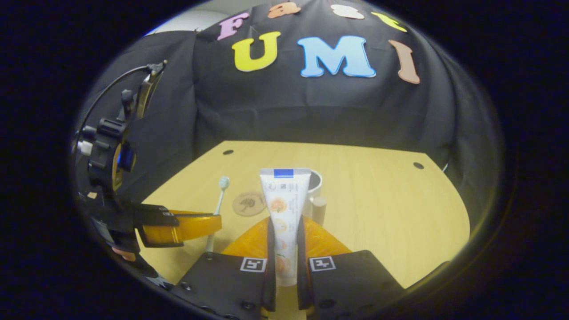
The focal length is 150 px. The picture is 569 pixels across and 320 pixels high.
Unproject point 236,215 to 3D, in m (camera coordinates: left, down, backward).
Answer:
(0.106, 0.127, -0.274)

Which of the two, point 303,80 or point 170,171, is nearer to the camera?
point 303,80

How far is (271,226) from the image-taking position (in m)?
0.119

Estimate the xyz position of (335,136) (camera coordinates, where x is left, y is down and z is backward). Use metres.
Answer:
(-0.247, -0.154, -0.658)

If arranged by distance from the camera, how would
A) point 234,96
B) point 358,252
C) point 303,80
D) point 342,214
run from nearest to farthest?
point 358,252 → point 342,214 → point 303,80 → point 234,96

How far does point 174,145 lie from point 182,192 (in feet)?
2.118

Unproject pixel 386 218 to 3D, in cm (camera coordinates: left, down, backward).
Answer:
(-21.4, 13.0, -22.5)

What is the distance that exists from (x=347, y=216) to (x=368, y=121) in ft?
1.763

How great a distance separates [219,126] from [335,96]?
2.437 feet

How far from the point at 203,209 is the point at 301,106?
2.082ft

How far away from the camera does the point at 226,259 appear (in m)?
0.061

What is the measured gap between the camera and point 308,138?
715 mm

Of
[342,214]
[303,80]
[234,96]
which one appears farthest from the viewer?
[234,96]

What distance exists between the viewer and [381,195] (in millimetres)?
291

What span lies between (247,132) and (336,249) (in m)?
0.832

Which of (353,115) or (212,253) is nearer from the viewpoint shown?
(212,253)

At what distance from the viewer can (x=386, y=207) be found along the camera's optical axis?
251 millimetres

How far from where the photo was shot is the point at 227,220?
10.27 inches

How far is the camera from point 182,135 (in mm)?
744

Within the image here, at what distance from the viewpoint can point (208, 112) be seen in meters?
0.841

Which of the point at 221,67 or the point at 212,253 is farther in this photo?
the point at 221,67

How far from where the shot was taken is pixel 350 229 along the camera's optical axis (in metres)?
0.223

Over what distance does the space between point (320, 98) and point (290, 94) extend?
152mm
